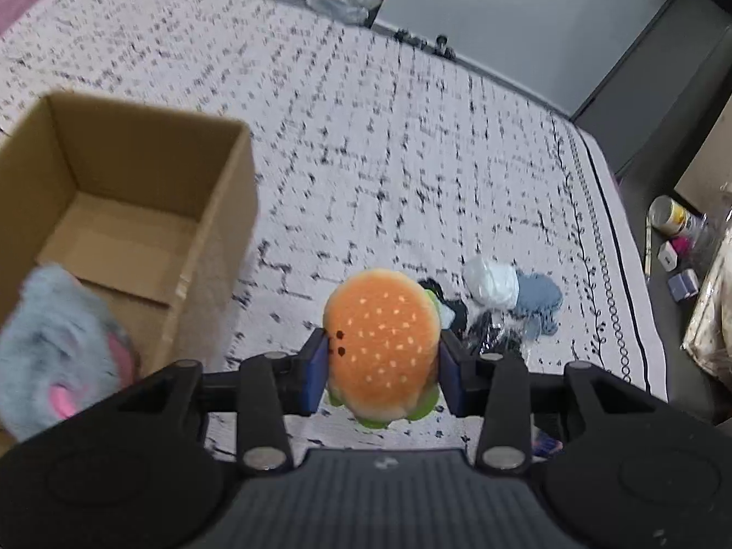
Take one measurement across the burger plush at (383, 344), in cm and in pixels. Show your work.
Physical size ~ 5.4 cm
Opposite edges: (378, 269), (389, 423)
Apparent size = sqrt((389 - 378)**2 + (423 - 269)**2) = 154 px
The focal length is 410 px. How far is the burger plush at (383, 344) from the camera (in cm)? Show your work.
Depth = focal length * physical size / apparent size = 410 * 5.4 / 154 = 14.4 cm
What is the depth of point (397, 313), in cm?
13.6
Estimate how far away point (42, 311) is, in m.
0.140
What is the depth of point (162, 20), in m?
0.408
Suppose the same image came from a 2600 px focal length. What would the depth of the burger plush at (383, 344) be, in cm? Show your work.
Depth = focal length * physical size / apparent size = 2600 * 5.4 / 154 = 91.2 cm
